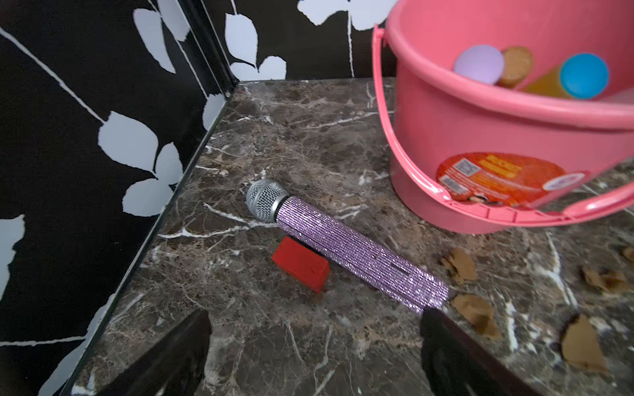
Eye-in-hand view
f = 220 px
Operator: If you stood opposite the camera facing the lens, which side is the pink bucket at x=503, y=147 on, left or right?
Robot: left
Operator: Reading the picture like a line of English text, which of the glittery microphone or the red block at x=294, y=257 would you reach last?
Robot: the glittery microphone
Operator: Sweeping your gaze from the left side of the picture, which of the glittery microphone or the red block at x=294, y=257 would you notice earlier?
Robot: the red block
